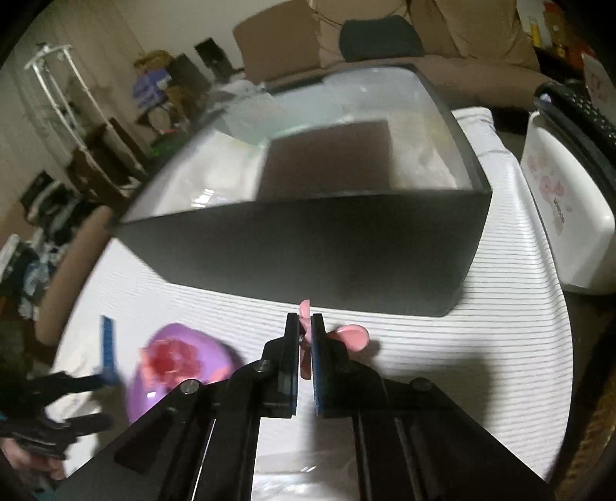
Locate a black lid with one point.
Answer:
(583, 117)

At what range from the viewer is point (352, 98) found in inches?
10.22

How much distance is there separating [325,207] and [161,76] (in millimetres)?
1992

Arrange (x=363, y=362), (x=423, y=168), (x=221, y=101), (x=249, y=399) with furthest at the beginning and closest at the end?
(x=221, y=101) → (x=363, y=362) → (x=423, y=168) → (x=249, y=399)

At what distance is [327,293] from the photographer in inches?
6.60

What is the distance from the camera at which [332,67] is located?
854mm

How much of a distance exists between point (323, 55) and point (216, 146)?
1.069 metres

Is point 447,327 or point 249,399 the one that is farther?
point 447,327

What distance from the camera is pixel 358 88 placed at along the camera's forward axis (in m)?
0.244

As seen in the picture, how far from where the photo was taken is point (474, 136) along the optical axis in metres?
0.223

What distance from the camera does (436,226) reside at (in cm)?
8.6

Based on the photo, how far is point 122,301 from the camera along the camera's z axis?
0.309m

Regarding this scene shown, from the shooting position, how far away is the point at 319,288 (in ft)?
0.539

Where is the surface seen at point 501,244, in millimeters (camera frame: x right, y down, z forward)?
(179, -10, 159)

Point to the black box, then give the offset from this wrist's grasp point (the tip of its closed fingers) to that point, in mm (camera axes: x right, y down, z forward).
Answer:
(308,247), offset (2, -41, -4)

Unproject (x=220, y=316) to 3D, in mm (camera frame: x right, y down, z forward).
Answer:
(-82, 61, 223)

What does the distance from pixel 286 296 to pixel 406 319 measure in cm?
9.9

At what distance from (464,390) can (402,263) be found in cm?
10.4

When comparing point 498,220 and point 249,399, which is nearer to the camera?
point 249,399
